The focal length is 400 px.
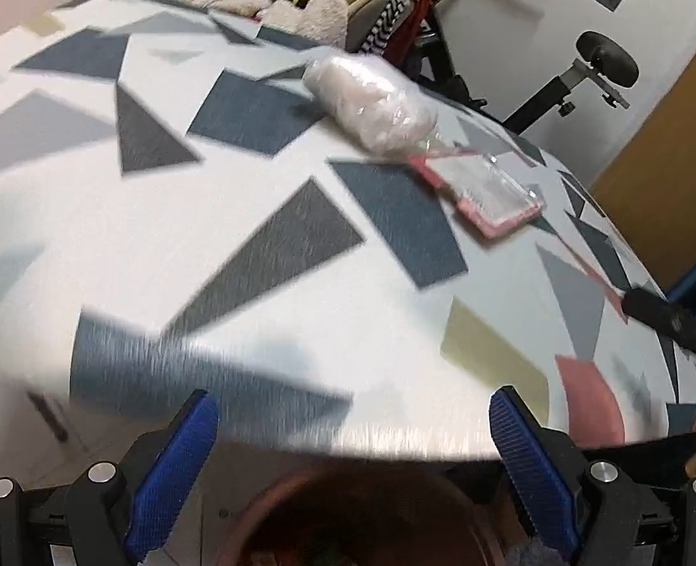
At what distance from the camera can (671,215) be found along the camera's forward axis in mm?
617

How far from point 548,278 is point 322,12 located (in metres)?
0.62

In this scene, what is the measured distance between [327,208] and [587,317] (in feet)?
0.82

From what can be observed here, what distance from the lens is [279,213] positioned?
0.736ft

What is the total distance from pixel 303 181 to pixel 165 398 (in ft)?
0.55

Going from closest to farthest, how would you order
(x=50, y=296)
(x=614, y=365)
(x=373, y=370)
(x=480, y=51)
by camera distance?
(x=50, y=296), (x=373, y=370), (x=614, y=365), (x=480, y=51)

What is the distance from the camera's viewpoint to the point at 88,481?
6.4 cm

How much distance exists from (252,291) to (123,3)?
19.85 inches

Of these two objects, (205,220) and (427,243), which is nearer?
(205,220)

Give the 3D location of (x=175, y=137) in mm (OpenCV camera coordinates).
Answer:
(-115, -96, 232)

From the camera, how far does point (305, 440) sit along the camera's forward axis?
0.498 feet

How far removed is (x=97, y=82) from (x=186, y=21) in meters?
0.24

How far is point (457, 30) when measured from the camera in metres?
1.23

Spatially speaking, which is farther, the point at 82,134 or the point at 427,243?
the point at 427,243

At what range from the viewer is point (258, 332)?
168 millimetres

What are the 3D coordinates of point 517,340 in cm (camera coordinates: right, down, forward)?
(11.1, 3.8, 24.1)

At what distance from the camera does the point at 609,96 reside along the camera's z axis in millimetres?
847

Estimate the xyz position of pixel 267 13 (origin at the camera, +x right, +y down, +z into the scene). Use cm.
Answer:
(-16.6, -55.3, 66.3)

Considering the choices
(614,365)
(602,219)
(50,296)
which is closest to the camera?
(50,296)

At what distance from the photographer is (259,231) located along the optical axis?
0.21 meters

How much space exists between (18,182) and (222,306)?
140 mm

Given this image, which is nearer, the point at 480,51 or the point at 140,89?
the point at 140,89

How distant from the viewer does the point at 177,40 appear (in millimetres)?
345
